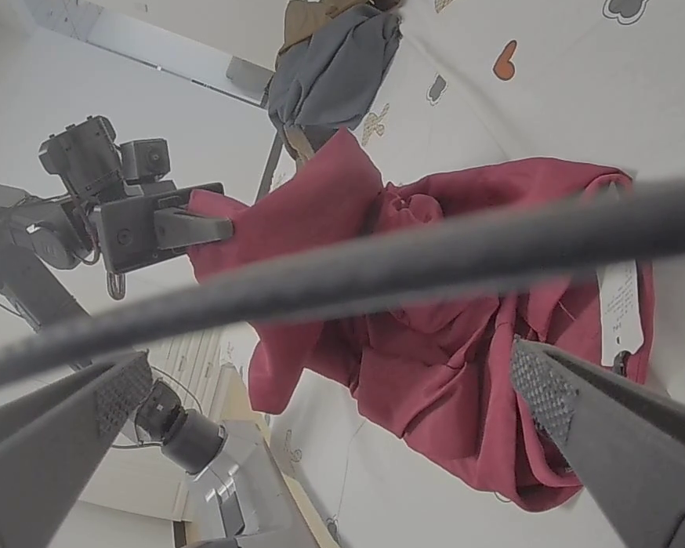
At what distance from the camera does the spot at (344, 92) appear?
0.648m
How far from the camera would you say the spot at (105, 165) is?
0.317m
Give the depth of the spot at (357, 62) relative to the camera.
0.615m
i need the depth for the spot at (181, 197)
0.293m
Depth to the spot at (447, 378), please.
0.297m
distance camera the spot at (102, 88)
2.668m
